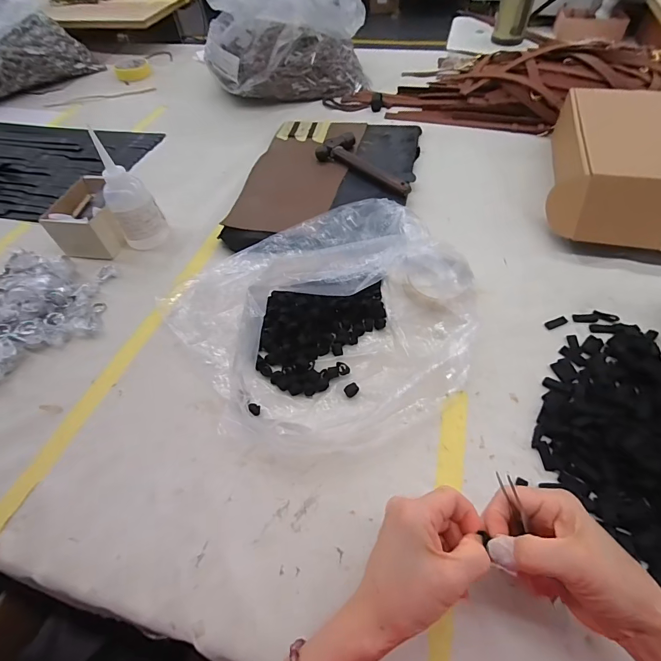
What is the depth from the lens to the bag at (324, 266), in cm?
43.3
